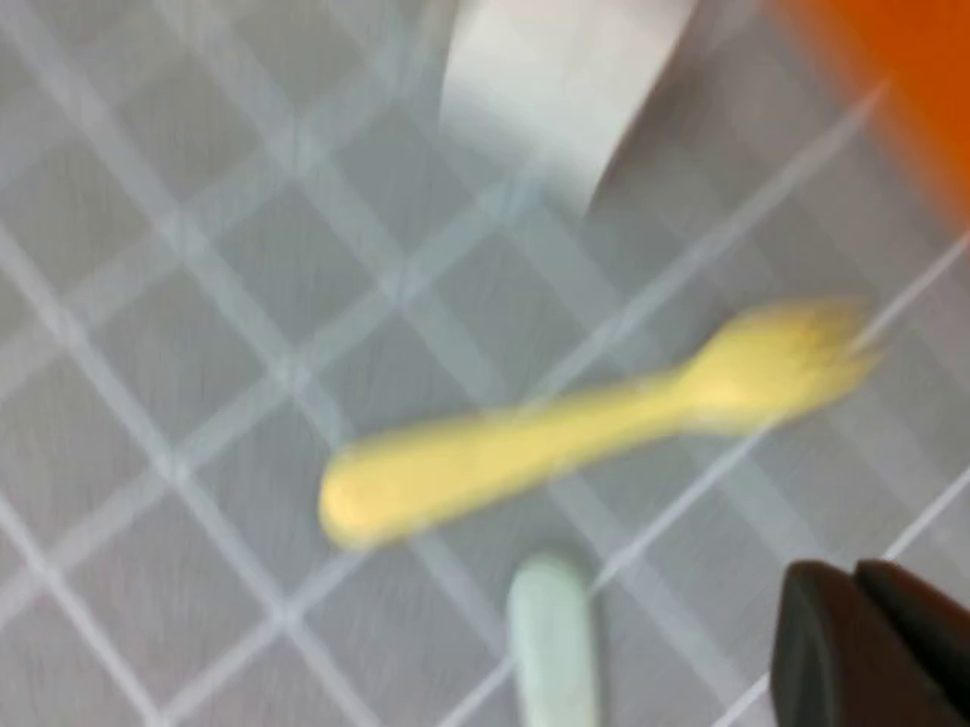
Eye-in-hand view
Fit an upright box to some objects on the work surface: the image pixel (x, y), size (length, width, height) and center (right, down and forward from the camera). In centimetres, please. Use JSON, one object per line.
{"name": "yellow plastic fork", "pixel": [779, 362], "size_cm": [16.1, 3.1, 1.6], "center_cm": [3.4, 1.5, 24.9]}

